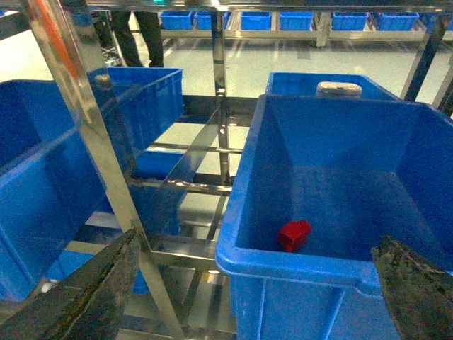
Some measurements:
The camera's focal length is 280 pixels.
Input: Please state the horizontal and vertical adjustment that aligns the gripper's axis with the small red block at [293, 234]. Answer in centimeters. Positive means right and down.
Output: [8.7, 23.9]
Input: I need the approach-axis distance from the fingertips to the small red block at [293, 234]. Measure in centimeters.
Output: 27.0
